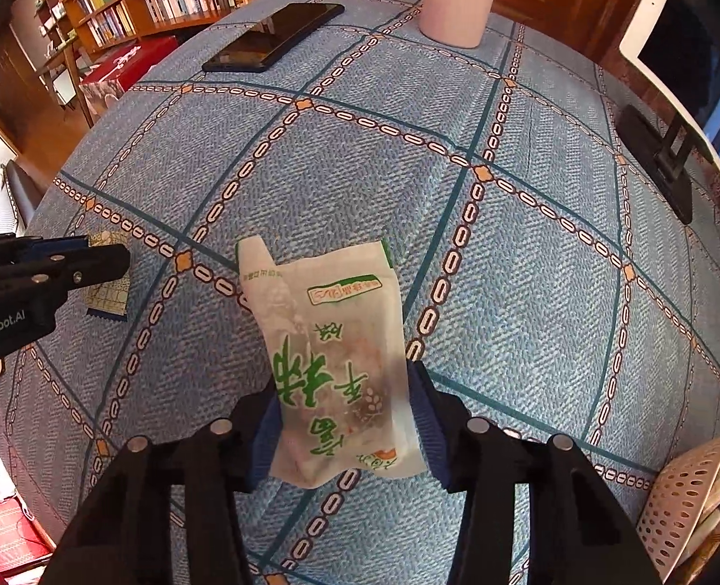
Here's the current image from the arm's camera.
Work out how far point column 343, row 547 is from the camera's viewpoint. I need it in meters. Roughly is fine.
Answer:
~0.10 meters.
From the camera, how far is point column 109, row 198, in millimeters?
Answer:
~145 millimeters.
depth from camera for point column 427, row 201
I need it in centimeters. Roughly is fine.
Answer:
~14 centimeters.
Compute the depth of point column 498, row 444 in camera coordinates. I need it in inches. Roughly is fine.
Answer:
~3 inches.
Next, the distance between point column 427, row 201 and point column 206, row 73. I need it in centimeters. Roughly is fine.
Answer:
~22 centimeters.
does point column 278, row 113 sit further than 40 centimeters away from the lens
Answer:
Nope.
